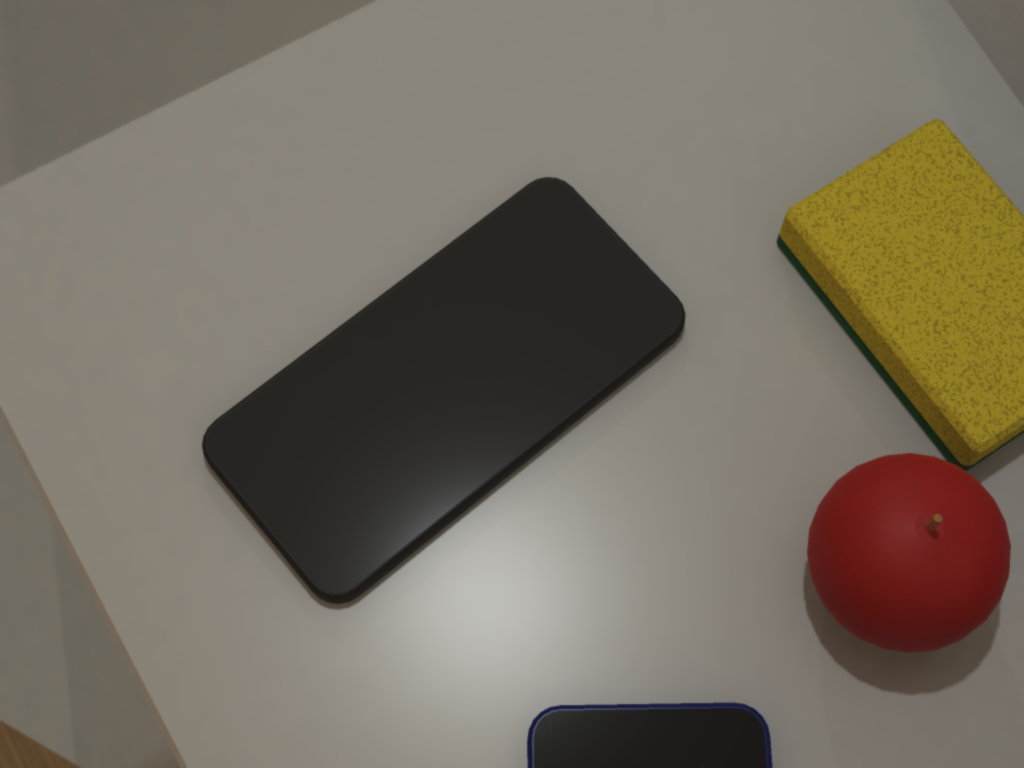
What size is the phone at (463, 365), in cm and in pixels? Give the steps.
Physical size ≈ 15.8 cm
Endpoints: (261, 529), (621, 239)
Size in pixels = √((621 - 261)² + (529 - 239)²) = 462 px
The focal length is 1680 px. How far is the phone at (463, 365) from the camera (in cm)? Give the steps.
Distance from the camera = focal length × physical size / size in pixels = 1680 × 15.8 / 462 = 57.5 cm
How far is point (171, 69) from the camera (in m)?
1.689
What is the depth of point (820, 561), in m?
0.512
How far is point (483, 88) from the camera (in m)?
0.612
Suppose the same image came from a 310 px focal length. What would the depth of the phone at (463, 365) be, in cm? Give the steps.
Distance from the camera = focal length × physical size / size in pixels = 310 × 15.8 / 462 = 10.6 cm
